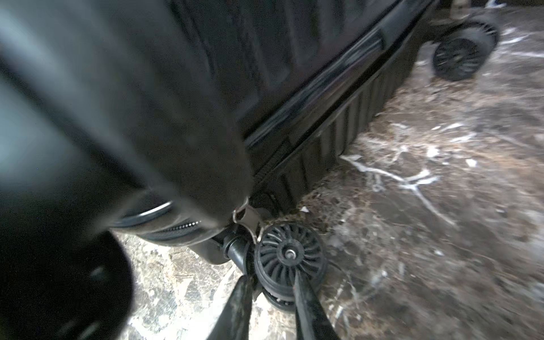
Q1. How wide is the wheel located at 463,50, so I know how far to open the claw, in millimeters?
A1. 51mm or so.

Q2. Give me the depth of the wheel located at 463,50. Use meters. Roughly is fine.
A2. 0.22m from the camera.

